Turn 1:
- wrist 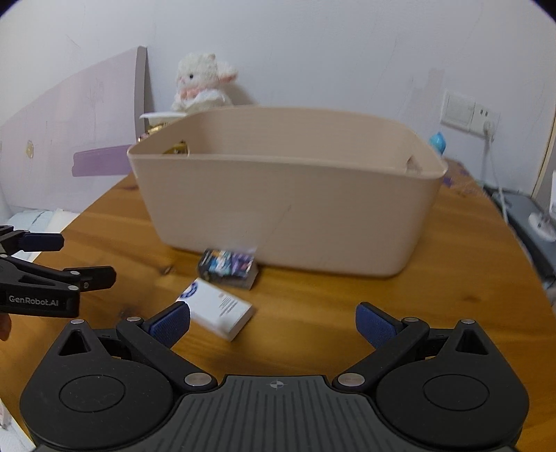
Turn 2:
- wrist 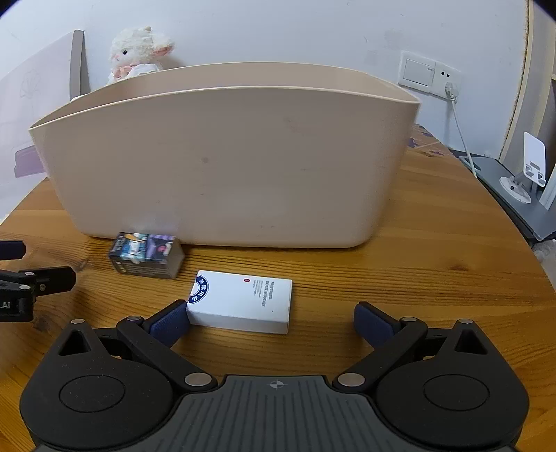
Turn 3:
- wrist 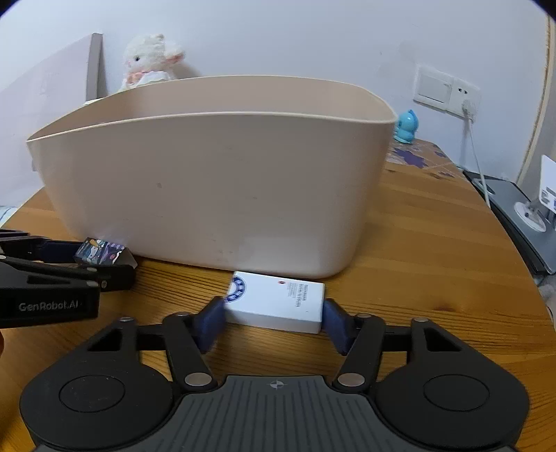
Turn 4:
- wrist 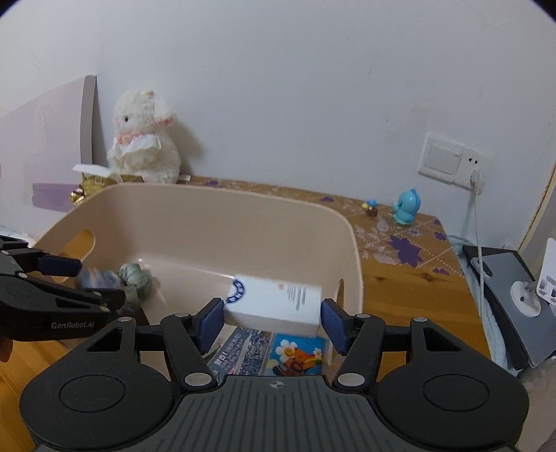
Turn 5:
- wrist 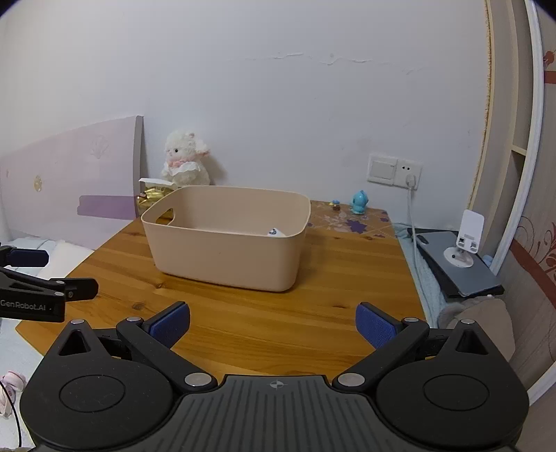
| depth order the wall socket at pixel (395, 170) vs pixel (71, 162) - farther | pixel (71, 162) |
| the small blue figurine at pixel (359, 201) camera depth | 730 mm |
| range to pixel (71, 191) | 885 mm |
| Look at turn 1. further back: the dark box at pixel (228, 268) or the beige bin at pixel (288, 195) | the dark box |
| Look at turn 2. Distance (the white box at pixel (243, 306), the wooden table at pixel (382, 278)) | 104 mm |
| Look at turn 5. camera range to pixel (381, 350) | 70 mm |
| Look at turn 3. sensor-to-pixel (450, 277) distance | 190 mm |
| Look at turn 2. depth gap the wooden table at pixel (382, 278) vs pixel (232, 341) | 36 mm |
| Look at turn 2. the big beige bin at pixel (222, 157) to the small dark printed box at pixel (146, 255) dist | 84 mm |
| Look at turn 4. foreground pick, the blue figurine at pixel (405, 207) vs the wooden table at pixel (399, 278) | the wooden table |
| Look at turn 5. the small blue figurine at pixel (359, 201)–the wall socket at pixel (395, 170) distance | 166 mm |
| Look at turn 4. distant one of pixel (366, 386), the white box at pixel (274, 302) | the white box at pixel (274, 302) |
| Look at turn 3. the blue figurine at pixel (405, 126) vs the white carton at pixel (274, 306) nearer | the white carton |
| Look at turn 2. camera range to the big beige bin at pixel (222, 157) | 127 mm |
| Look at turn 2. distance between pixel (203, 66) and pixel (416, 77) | 486 mm |
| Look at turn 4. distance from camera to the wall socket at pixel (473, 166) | 413 mm |
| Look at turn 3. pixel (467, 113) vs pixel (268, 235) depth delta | 265 mm |
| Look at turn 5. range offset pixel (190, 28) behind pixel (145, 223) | 195 mm |
